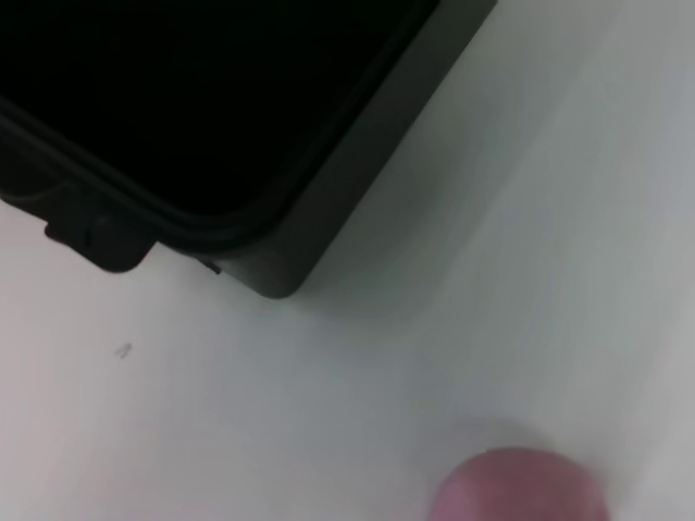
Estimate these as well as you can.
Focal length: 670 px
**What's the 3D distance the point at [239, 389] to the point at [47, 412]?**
Around 0.062 m

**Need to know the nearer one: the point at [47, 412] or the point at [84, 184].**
The point at [84, 184]

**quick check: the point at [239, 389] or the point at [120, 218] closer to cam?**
The point at [120, 218]

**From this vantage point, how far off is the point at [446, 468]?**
Around 0.215 m

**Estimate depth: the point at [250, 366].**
Around 0.218 m

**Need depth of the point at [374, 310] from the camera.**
Around 0.221 m

